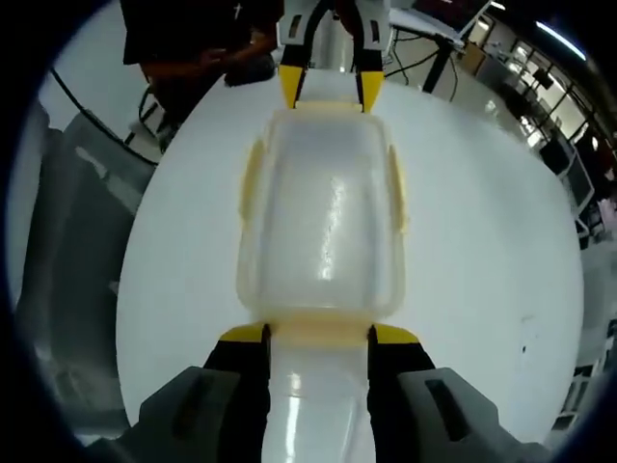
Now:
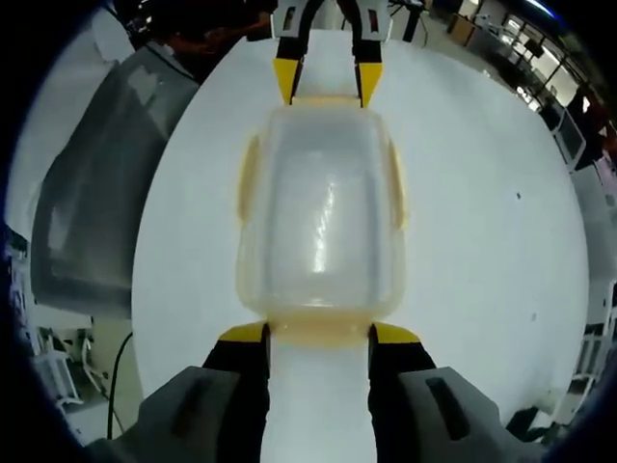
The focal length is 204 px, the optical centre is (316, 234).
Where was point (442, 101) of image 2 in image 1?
[479, 232]
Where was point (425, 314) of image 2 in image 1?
out of view
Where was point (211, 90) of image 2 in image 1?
[160, 191]
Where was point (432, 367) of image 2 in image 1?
on the gripper
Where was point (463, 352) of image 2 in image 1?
out of view
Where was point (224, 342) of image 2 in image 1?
on the gripper
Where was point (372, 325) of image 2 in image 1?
on the gripper
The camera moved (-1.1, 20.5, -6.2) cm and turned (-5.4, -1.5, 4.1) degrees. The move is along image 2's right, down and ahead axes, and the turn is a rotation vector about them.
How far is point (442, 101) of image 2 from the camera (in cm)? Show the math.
Match in image 1: (479, 232)
Lens distortion: too large to triangulate
Estimated depth ≈ 26.1 cm
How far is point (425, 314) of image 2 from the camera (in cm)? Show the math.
Match in image 1: out of view, so can't triangulate
Estimated depth ≈ 17.8 cm
